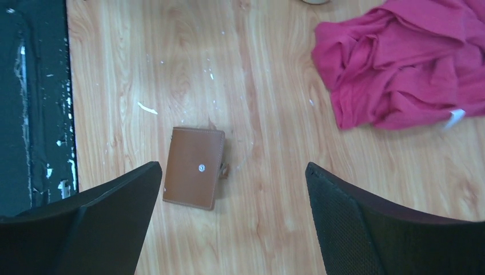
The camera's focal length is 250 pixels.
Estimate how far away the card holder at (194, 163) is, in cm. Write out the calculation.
True span ~ 10.2 cm
Edges: (190, 206), (202, 129)
Span in pixels = sqrt((202 - 190)**2 + (206 - 129)**2) = 78 px
Distance from the camera = focal length * true span / span in pixels = 250 * 10.2 / 78 = 32.7 cm
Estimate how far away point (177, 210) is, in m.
0.35
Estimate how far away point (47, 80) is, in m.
0.37
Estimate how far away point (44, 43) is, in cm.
37.5
